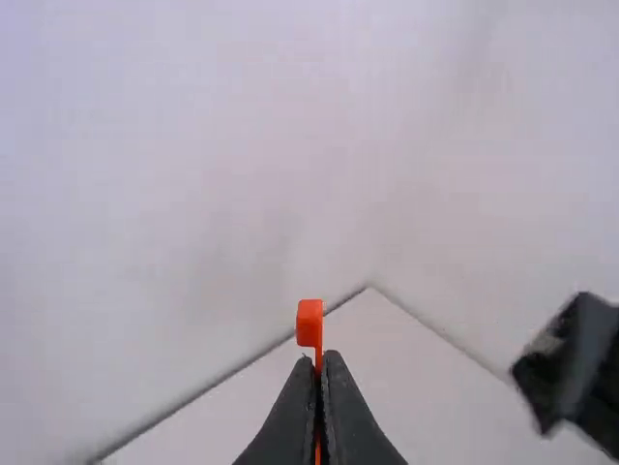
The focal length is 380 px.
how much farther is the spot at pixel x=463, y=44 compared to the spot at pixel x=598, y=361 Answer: The spot at pixel x=463, y=44 sits 58.0 cm further back.
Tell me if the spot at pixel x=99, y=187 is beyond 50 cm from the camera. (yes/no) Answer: No
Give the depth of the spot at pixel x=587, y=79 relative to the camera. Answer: That's 73.7 cm.
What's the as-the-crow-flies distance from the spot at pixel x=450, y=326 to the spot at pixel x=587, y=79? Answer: ~63.5 cm
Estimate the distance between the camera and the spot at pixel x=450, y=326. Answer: 100.1 cm or so.
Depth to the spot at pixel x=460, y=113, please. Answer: 88.0 cm, roughly.
